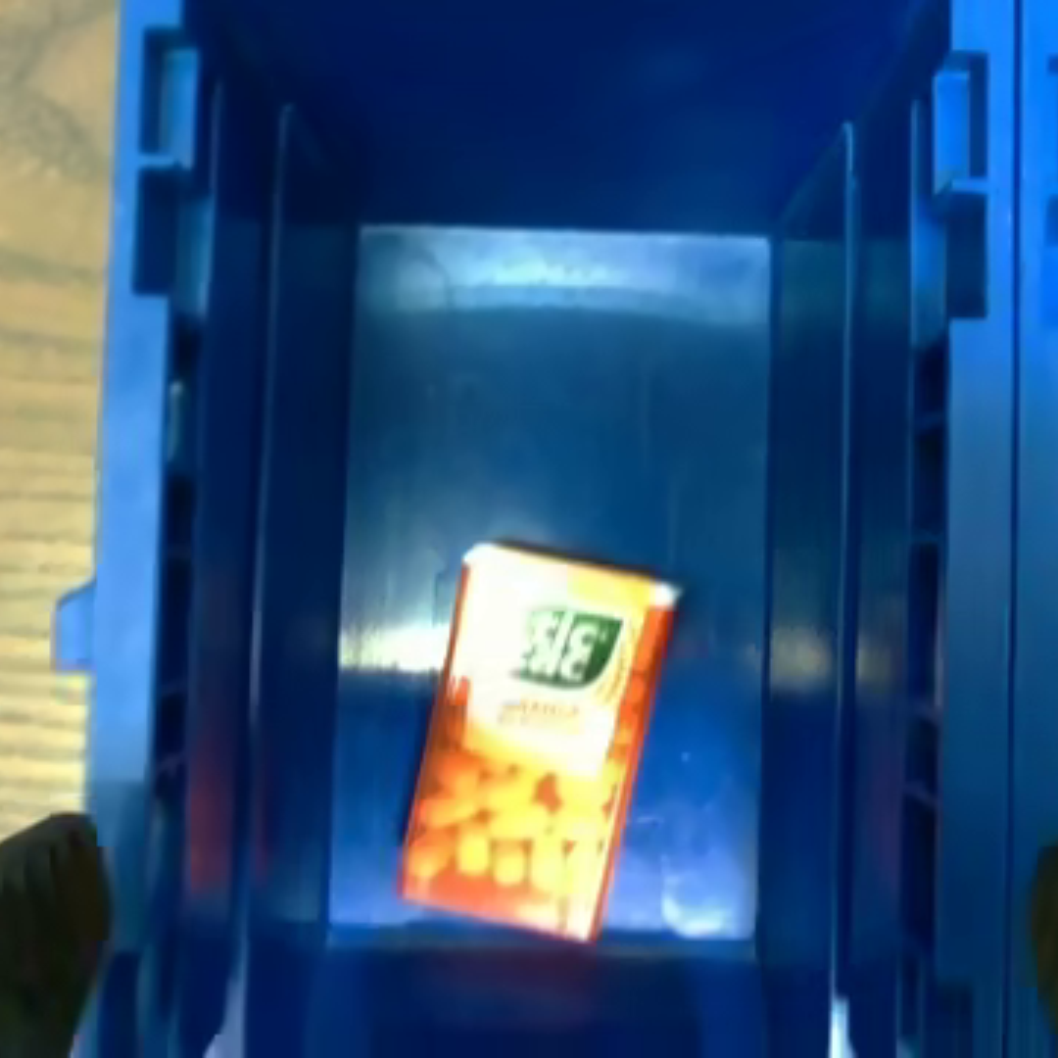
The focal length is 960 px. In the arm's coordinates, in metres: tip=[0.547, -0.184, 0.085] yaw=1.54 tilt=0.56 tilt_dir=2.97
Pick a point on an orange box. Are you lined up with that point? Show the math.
Orange box: at (562, 621)
Spot straight below the gripper: (540, 774)
Offset right in the picture ≈ 0.003 m
Offset up in the picture ≈ 0.025 m
Picture right, in the arm's axes = (cos(yaw), sin(yaw)) = (cos(1.54), sin(1.54)) = (0.031, 1.000)
Picture up, in the arm's axes = (-sin(yaw), cos(yaw)) = (-1.000, 0.031)
Move = offset right * picture right + offset up * picture up = 0.003 * (0.031, 1.000) + 0.025 * (-1.000, 0.031) = (-0.025, 0.004) m
Goal = tip + move = (0.547, -0.184) + (-0.025, 0.004) = (0.522, -0.180) m
Distance to move = sqrt((-0.025)^2 + 0.004^2) = 0.025 m
Lined up (within 0.02 m)? 0.025 >= 0.02, so no
